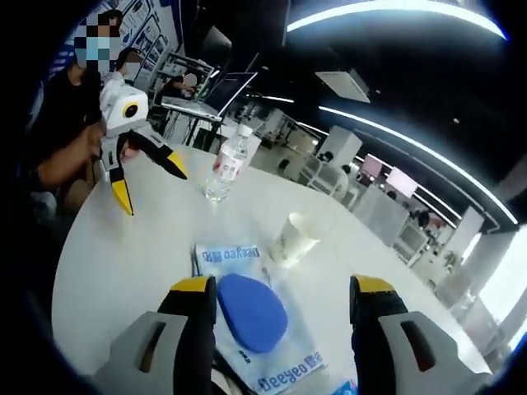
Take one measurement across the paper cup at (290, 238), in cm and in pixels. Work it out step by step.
True size ≈ 5.6 cm
Opposite edges: (282, 230), (305, 253)
Size in the image = √((305 - 282)² + (253 - 230)²) = 33 px
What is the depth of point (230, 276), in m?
0.20
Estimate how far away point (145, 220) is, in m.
0.21
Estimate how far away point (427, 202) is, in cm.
398.7
